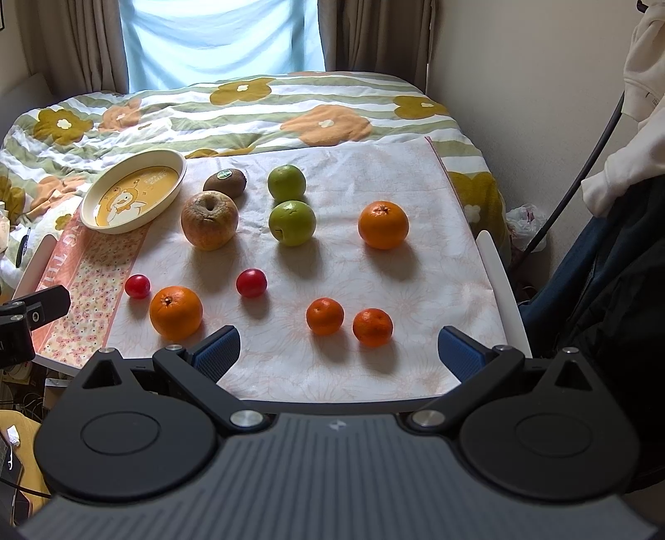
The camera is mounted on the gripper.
From the look of it, the point at (241, 368) is 10.7 inches from the camera.
Measured point to point, the point at (244, 354) and the point at (341, 342) are 3.8 inches apart.
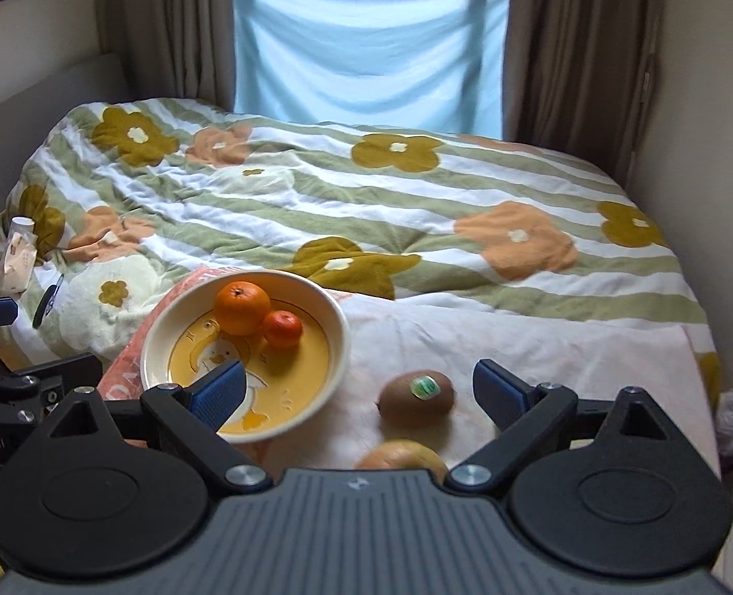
From the look of it, the point at (140, 322) is 24.1 inches from the camera.
Measured point to point, the point at (524, 538) and the point at (88, 257) are 38.6 inches apart.
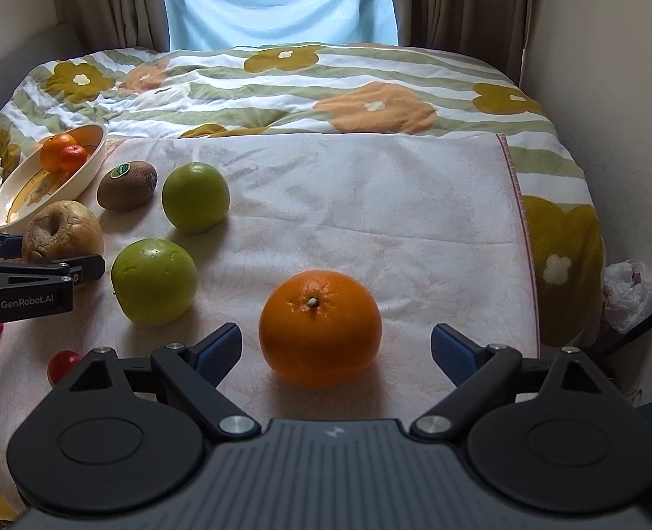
From the look of it, the point at (569, 234) is 16.6 inches from the camera.
Measured point to point, the point at (569, 234) and the point at (500, 205) are 12.2 inches apart.
